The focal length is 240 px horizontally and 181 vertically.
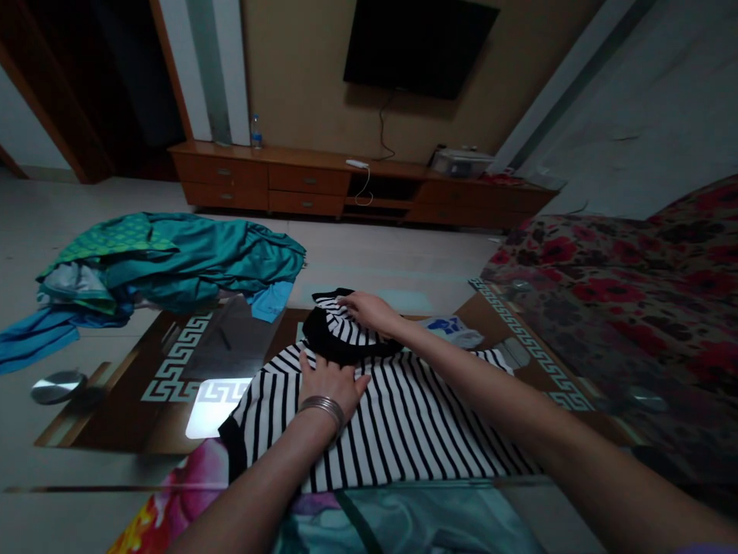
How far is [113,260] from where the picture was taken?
0.988 ft

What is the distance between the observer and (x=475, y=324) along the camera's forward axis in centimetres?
87.7

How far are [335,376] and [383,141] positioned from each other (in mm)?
2064

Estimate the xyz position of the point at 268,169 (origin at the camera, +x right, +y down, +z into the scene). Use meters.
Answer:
(-0.602, -0.841, 1.374)

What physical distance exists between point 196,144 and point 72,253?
1.689 metres

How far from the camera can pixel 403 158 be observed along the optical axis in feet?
6.365

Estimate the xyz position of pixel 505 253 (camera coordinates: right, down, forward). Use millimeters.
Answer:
(640, -147, 1309)

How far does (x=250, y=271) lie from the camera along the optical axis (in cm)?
45.2

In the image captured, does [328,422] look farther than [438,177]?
No

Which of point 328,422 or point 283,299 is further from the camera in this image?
point 283,299

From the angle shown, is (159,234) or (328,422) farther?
(159,234)

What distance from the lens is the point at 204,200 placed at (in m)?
1.469

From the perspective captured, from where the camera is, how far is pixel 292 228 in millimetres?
1583

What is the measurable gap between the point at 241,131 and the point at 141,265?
5.695ft

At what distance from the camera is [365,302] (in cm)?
38.6

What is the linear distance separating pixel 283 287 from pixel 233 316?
0.389m

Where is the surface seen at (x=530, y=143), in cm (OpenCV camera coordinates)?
(112.6, -125.8, 202.1)

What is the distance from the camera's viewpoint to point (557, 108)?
1.878 m

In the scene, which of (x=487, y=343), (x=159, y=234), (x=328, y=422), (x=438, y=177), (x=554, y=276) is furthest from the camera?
(x=438, y=177)

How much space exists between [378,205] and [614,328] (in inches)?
56.76

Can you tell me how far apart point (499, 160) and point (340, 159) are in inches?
50.72

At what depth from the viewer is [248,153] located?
1.568m

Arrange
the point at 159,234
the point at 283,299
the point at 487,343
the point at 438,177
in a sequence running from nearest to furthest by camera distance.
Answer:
the point at 159,234 → the point at 283,299 → the point at 487,343 → the point at 438,177
